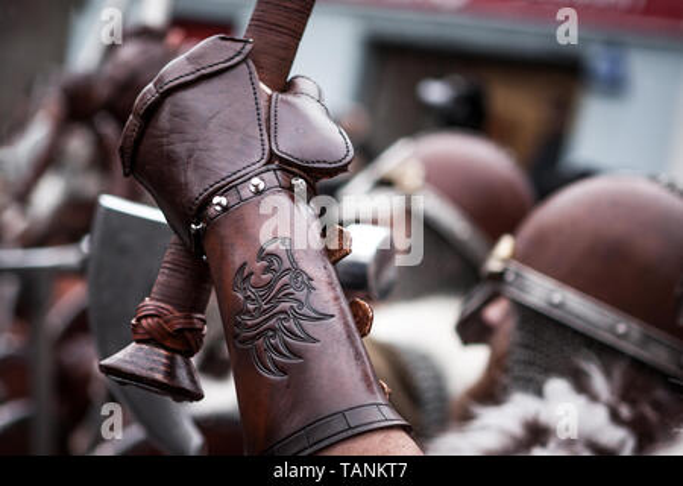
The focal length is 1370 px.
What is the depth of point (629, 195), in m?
1.41
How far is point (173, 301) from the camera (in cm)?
100.3
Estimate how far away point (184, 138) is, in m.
0.98
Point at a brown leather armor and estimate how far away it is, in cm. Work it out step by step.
Location: (252, 277)
Opposite edges: (195, 49), (328, 444)
Size in pixels = sqrt((328 - 195)^2 + (444 - 49)^2) = 417 px
Actual size: about 29.5 cm
Depth = focal length * actual size / size in pixels = 1370 * 29.5 / 417 = 96.9 cm
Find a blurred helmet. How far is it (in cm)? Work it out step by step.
Location: (450, 199)
Opposite edges: (389, 148), (495, 240)
Size in pixels = sqrt((495 - 389)^2 + (240 - 148)^2) = 140 px
Actual size: about 20.4 cm
Depth = focal length * actual size / size in pixels = 1370 * 20.4 / 140 = 199.6 cm
